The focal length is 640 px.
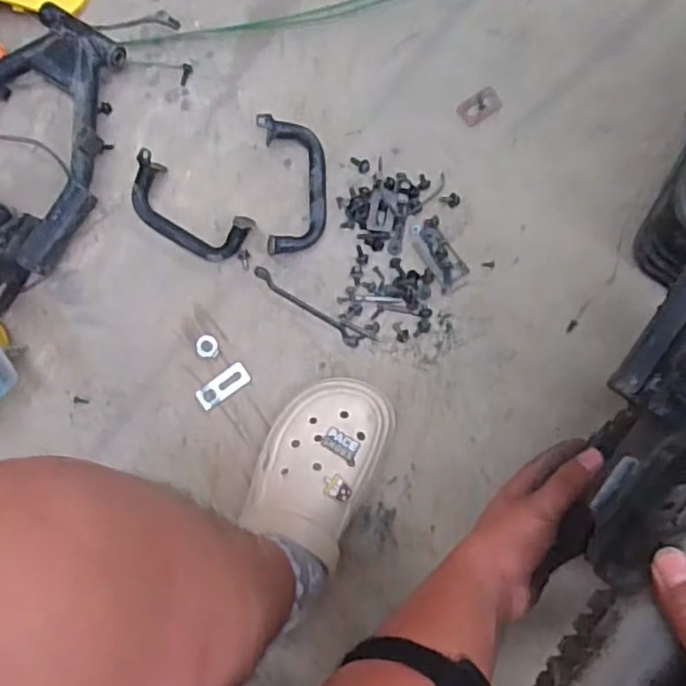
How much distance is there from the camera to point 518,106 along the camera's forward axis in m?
0.70

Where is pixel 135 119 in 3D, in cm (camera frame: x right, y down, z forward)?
(-24.4, -26.2, 75.9)

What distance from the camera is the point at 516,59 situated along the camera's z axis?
0.71 meters

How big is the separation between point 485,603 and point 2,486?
1.046ft

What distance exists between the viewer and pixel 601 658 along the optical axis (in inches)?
12.93

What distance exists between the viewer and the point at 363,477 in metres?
0.63

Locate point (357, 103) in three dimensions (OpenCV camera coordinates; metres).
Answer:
(0.016, -0.268, 0.727)

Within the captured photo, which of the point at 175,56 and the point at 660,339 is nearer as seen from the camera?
the point at 660,339

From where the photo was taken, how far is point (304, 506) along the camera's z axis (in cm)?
60.5

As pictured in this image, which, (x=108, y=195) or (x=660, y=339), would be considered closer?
(x=660, y=339)

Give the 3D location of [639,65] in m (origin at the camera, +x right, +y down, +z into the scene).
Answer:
(0.316, -0.296, 0.694)

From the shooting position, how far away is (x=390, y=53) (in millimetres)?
726

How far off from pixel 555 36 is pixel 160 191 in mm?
467

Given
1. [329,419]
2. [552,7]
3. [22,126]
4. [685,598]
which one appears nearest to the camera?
[685,598]

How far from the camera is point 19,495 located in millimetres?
223

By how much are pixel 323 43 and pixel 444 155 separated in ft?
0.63

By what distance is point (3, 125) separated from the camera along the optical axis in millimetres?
785

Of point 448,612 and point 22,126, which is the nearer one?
point 448,612

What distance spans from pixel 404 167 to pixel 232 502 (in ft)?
1.35

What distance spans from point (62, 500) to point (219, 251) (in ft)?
1.69

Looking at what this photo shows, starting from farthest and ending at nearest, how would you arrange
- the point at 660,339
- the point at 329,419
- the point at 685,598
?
the point at 329,419, the point at 660,339, the point at 685,598

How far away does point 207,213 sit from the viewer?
29.09 inches

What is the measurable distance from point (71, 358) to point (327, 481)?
1.129 feet
